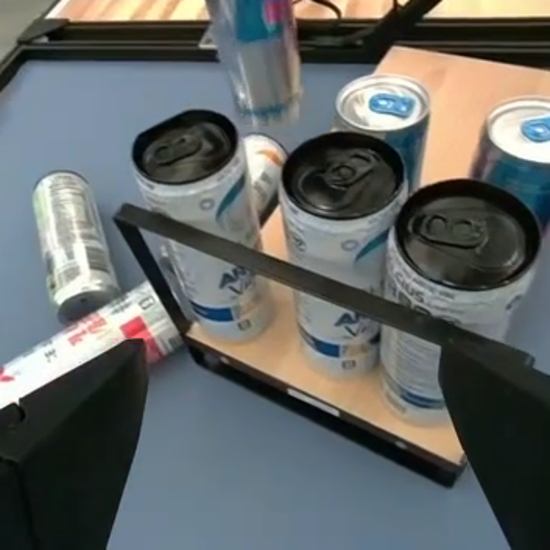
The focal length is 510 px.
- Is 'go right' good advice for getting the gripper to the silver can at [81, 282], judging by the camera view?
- No
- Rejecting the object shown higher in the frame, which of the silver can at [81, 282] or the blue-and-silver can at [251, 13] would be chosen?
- The silver can
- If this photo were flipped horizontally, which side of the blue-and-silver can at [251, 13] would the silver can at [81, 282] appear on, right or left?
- Right
